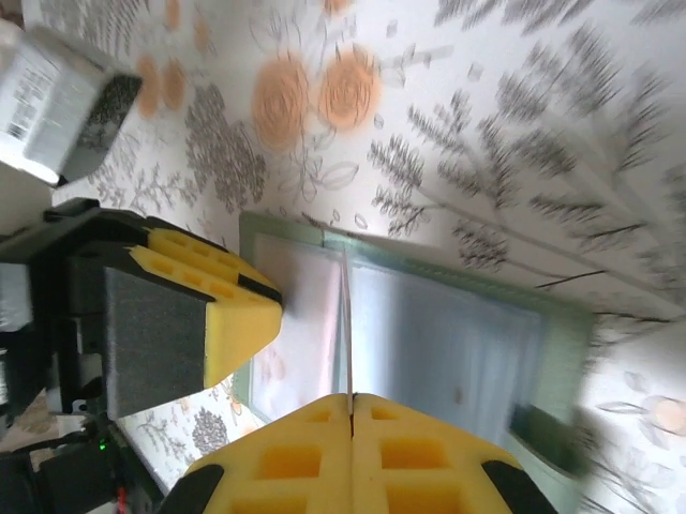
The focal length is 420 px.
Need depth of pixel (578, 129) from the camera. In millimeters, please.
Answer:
104 millimeters.
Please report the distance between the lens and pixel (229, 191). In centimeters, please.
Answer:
22.2 centimeters.
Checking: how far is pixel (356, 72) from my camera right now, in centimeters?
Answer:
15.1 centimeters.
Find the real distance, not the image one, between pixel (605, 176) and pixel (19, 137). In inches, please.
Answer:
6.2 inches.
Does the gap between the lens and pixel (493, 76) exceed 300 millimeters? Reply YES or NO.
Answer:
NO.
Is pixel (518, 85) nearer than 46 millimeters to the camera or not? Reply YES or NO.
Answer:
NO.
